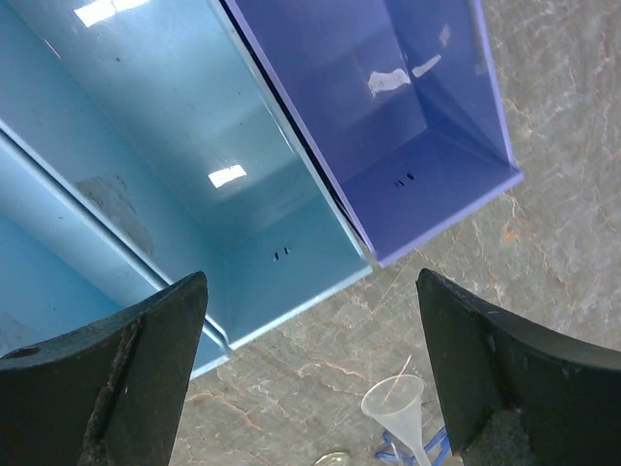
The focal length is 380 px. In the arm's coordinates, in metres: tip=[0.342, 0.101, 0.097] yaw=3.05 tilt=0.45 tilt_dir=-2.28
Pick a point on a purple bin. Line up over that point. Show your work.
Purple bin: at (384, 83)
Going straight down, the gripper lands at: (274, 197)
Error right in the picture ≈ 0.061 m
Error up in the picture ≈ 0.060 m
Picture right, in the arm's axes = (cos(yaw), sin(yaw)) = (cos(3.05), sin(3.05)) = (-0.996, 0.091)
Picture up, in the arm's axes = (-sin(yaw), cos(yaw)) = (-0.091, -0.996)
Move = error right × picture right + error up × picture up = 0.061 × (-0.996, 0.091) + 0.060 × (-0.091, -0.996) = (-0.066, -0.054) m
Target = tip + move = (0.342, 0.101) + (-0.066, -0.054) = (0.276, 0.047) m
Length of the move = √((-0.066)² + (-0.054)²) = 0.085 m
Lined up before moving (within 0.02 m)? 0.085 ≥ 0.02, so no
